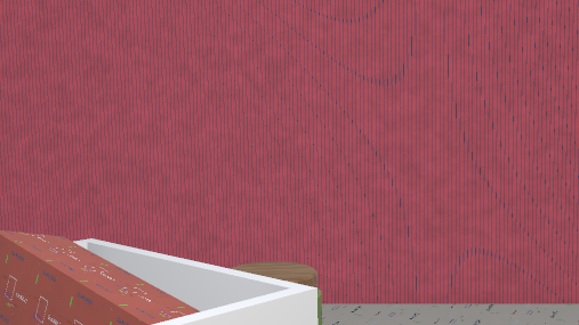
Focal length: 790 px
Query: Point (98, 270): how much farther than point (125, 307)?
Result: Approximately 8.4 cm.
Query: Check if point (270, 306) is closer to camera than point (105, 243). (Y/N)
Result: Y.
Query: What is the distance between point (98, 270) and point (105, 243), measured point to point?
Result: 14.6 cm or so.
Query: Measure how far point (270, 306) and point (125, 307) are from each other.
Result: The distance is about 9.7 cm.
